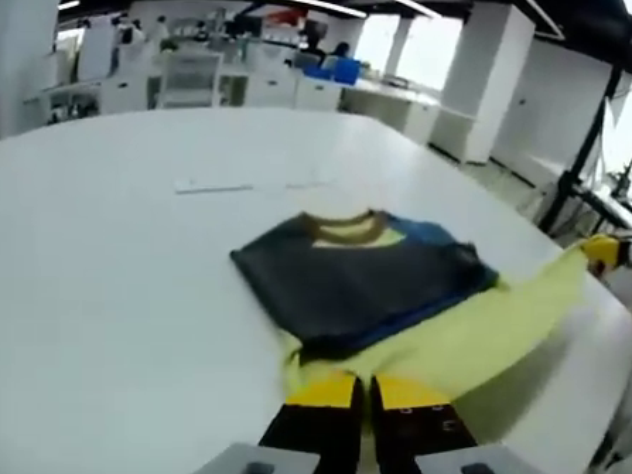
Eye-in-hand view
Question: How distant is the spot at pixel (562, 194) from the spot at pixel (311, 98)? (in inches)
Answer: Looks like 81.5 inches.

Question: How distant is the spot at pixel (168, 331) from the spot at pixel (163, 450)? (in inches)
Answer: Looks like 4.3 inches.

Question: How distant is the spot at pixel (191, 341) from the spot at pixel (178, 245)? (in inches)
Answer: Looks like 5.4 inches.

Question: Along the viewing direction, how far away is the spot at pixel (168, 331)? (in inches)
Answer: Roughly 9.4 inches.

